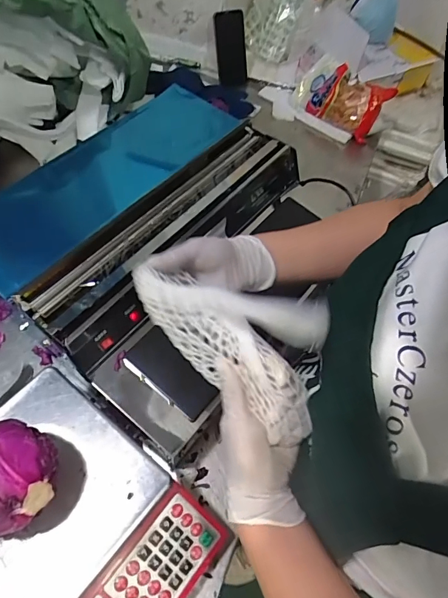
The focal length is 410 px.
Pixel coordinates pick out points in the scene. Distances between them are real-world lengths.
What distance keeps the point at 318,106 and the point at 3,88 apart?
2.133 ft

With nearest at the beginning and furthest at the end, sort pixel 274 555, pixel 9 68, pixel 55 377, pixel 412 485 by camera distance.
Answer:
pixel 412 485 → pixel 274 555 → pixel 55 377 → pixel 9 68

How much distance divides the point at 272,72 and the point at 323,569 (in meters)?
1.037

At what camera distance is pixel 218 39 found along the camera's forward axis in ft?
3.060

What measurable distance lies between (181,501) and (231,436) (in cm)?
20.8

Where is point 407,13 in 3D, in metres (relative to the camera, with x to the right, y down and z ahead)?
(0.469, -0.730, 1.051)

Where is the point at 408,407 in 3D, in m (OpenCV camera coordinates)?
(0.112, 0.065, 0.249)

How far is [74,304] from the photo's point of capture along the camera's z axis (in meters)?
0.511

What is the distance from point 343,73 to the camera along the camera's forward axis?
0.914m

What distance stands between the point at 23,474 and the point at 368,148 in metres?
0.917

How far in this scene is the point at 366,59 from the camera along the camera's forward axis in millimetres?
923

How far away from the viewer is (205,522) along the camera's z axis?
0.493 m

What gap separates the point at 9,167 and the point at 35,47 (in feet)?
0.808

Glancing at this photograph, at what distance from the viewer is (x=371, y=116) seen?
3.010 ft

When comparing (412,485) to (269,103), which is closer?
(412,485)

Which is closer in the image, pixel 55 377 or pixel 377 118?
pixel 55 377

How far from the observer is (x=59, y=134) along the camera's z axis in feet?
2.717

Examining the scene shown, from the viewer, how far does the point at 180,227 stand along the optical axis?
22.61 inches

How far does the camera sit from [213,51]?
1.010 meters

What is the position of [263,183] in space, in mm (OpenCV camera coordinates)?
(64, -188, 673)

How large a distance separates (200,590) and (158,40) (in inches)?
43.88

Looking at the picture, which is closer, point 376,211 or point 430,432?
point 430,432

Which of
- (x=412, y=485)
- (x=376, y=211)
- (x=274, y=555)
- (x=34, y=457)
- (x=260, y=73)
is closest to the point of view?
(x=412, y=485)
